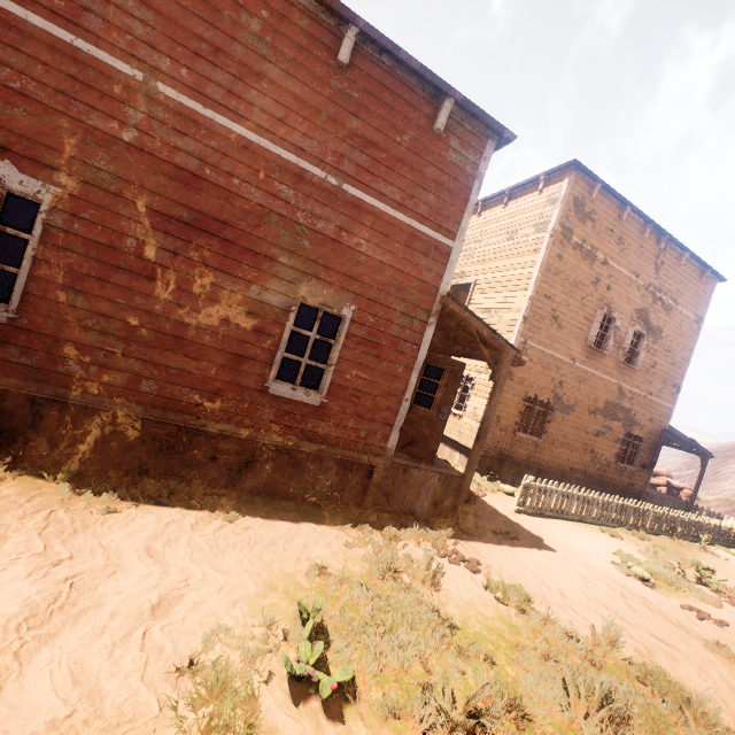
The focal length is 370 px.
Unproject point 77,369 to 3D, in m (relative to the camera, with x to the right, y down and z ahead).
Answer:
(-3.71, 0.02, 4.70)

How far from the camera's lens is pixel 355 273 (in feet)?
19.4

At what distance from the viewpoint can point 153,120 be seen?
4660mm

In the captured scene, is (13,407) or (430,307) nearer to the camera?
(13,407)

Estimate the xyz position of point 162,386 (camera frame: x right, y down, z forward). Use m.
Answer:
(-2.84, 0.26, 5.10)

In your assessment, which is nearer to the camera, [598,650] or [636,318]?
[598,650]

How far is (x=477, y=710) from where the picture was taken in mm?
3092

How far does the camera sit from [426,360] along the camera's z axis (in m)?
7.68

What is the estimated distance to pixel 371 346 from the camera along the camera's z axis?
621 centimetres

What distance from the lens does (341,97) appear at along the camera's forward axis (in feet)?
18.0

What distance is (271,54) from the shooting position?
5.06 metres

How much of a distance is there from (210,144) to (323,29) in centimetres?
239

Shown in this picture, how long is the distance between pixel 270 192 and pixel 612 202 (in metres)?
13.6

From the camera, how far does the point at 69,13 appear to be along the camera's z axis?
422 cm

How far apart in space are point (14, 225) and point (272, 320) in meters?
7.39

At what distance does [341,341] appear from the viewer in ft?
19.5

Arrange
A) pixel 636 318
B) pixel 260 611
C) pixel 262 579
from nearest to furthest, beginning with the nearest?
pixel 260 611, pixel 262 579, pixel 636 318

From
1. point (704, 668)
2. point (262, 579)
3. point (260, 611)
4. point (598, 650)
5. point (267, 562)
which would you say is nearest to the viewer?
point (260, 611)

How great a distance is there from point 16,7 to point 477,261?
14530mm

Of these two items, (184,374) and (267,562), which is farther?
(184,374)

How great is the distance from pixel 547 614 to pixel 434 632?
6.83ft

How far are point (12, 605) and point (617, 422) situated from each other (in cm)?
1799

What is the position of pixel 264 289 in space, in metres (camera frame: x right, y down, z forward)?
(-1.52, -1.15, 5.45)
